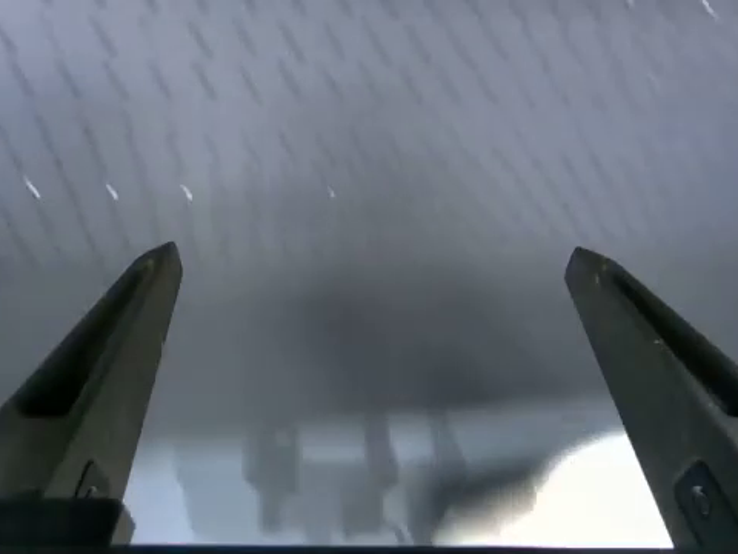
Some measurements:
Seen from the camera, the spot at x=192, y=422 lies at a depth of 32.5 cm.
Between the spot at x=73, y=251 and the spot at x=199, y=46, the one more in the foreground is the spot at x=199, y=46.
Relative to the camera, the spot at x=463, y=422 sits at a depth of 35.0 cm.
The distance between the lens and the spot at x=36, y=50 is 26.7 cm.
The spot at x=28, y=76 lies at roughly 27.7 cm from the camera.
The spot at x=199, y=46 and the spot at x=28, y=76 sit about 9.9 cm from each other.
